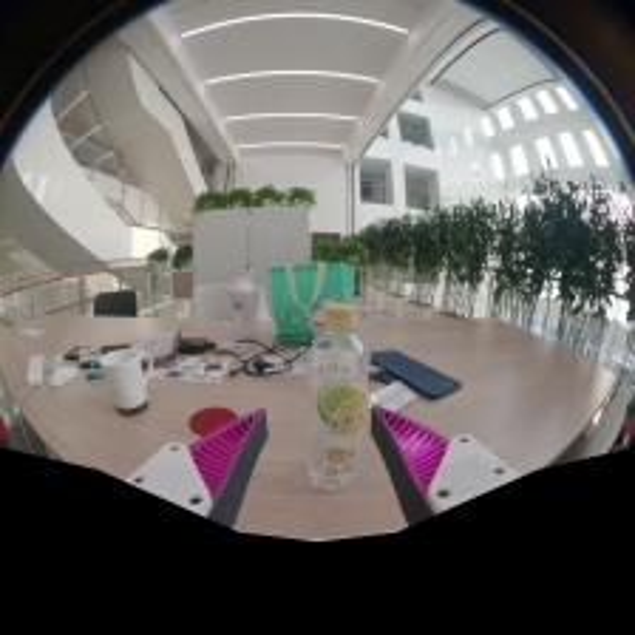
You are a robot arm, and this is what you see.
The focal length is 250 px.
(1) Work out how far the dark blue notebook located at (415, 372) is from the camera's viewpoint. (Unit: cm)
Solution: Roughly 55.6 centimetres
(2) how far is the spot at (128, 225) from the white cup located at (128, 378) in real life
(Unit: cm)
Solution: Roughly 526.3 centimetres
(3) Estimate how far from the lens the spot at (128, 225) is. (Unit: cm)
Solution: Roughly 369.1 centimetres
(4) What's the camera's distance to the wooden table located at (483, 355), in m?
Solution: Roughly 0.656 metres
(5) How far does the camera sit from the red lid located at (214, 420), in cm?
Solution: Roughly 37.4 centimetres
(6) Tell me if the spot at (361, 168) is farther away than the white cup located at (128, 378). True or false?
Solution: True
